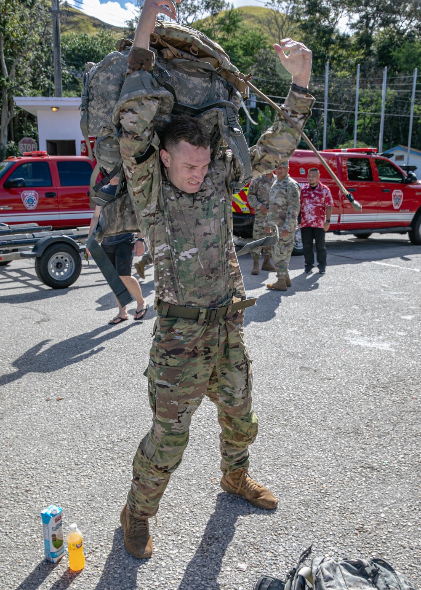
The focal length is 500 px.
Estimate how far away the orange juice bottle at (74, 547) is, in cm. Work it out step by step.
Opposite edges: (73, 523), (78, 571)
Real size ≈ 23.1 cm
Size in pixels = sqrt((78 - 73)^2 + (571 - 523)^2) = 48 px
Distance from the camera = focal length * real size / size in pixels = 500 * 23.1 / 48 = 240.6 cm
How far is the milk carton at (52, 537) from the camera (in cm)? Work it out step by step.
Opposite edges: (50, 505), (54, 562)
Real size ≈ 28.0 cm
Size in pixels = sqrt((54 - 50)^2 + (562 - 505)^2) = 57 px
Distance from the camera = focal length * real size / size in pixels = 500 * 28.0 / 57 = 245.6 cm
